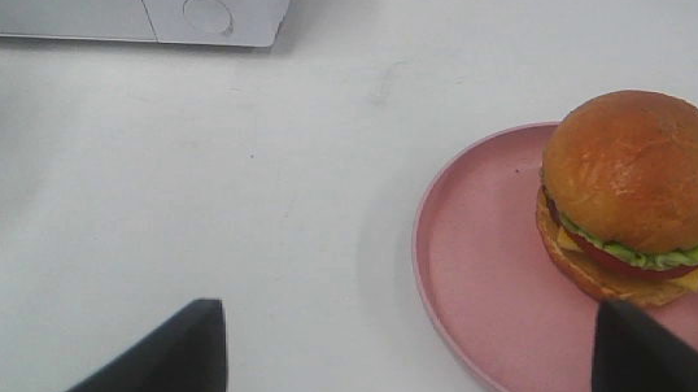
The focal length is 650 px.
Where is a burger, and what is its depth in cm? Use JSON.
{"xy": [641, 199], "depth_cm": 33.4}
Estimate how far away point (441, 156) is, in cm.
46.6
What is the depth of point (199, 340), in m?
0.102
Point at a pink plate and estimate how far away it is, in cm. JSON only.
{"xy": [506, 310], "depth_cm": 38.4}
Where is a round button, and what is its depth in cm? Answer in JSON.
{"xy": [206, 12], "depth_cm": 49.2}
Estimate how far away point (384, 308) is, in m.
0.387
